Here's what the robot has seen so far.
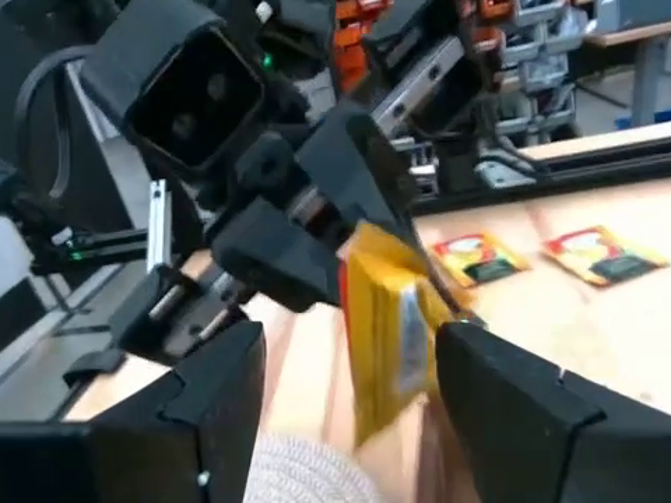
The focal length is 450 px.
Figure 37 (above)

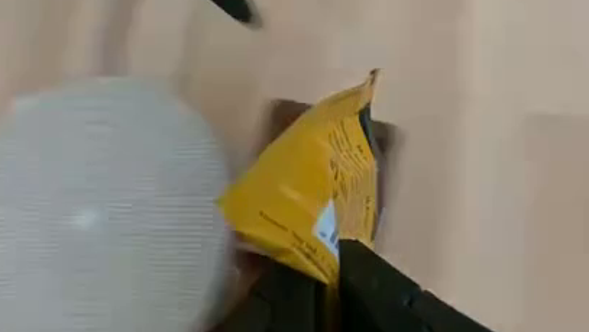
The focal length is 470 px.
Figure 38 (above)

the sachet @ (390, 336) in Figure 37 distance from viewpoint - 4.3 in
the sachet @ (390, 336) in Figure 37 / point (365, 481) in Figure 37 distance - 7.1 in
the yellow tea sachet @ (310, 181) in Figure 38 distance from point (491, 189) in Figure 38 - 9.5 in
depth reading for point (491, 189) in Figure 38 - 12.0 in
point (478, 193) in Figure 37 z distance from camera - 20.8 in
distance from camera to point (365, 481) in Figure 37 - 9.9 in
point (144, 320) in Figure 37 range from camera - 6.6 in
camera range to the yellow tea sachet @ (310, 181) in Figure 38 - 3.8 in
